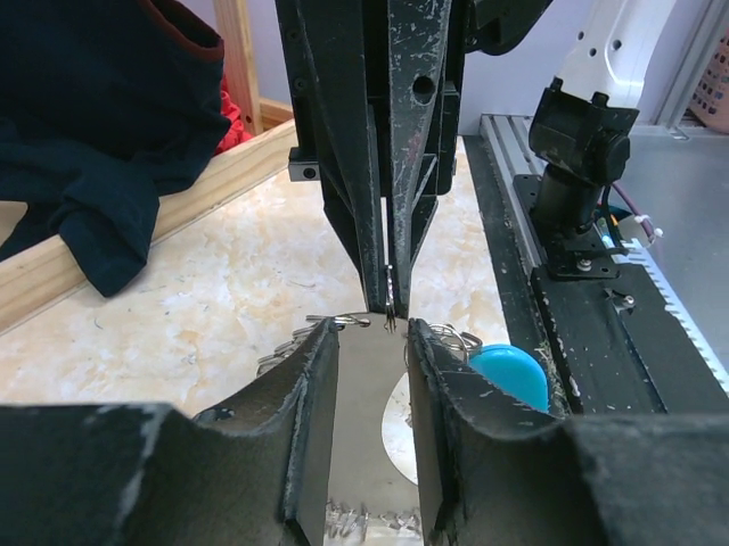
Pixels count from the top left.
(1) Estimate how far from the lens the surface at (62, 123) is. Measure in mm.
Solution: 431 millimetres.
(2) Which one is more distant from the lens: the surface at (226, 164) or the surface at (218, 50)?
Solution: The surface at (226, 164).
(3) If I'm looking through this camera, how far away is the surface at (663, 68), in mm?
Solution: 672 millimetres.
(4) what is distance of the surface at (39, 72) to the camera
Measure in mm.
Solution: 390 millimetres.
